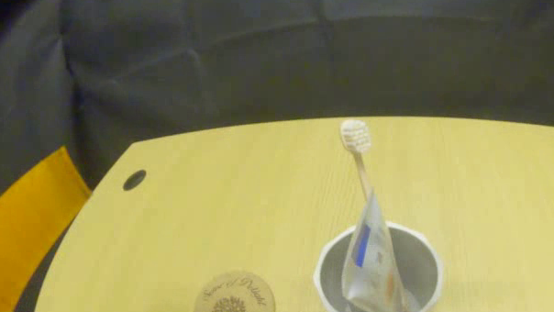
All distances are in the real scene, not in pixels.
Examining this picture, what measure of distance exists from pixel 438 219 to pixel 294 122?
0.319 m

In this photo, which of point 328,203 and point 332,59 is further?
point 332,59

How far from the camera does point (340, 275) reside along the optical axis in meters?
0.168

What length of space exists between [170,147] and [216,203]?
262mm

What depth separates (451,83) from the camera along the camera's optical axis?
46.1 centimetres

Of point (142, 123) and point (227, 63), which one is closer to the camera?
point (227, 63)

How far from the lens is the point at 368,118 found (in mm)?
462

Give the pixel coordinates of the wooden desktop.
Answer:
(552,252)

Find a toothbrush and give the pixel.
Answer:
[357, 147]

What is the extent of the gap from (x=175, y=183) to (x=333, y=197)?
0.861 ft

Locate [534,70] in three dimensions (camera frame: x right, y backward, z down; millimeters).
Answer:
(428, -365, -220)

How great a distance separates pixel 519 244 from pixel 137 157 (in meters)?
0.682

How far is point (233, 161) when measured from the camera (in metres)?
0.454

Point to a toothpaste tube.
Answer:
(372, 275)

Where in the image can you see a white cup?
[329, 295]

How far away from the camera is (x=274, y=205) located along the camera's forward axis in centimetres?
34.3

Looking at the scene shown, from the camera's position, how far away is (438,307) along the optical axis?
180 mm

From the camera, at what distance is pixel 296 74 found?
0.582 m

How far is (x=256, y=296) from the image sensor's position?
0.244 metres

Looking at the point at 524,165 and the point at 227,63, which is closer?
the point at 524,165

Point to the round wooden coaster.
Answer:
[234,309]

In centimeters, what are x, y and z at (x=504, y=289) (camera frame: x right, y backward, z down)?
(18.8, -16.7, 12.4)
